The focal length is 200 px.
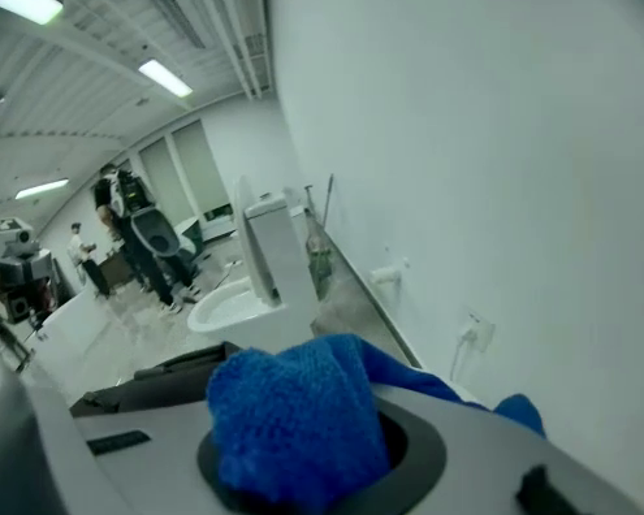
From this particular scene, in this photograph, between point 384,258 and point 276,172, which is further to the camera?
point 276,172

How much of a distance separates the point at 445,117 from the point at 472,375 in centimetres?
51.7

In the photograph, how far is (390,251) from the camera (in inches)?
26.40

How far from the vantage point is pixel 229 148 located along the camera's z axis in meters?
3.444

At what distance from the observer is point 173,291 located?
1777mm

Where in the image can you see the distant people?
(146, 255)

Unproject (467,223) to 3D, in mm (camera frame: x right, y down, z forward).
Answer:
(248, -66, 290)

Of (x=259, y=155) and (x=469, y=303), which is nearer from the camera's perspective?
(x=469, y=303)

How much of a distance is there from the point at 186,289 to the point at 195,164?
2.833 meters

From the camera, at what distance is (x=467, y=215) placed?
0.286 meters

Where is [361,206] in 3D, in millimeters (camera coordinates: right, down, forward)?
(170, -229, 850)

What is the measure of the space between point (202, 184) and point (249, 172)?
970 millimetres

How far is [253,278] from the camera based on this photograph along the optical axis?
0.594 m

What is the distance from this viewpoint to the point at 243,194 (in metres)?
0.571

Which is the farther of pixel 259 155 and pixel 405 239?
pixel 259 155

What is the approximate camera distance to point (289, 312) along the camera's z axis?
66.4 cm

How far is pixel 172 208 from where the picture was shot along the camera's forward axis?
3.482m

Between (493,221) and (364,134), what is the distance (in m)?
0.517
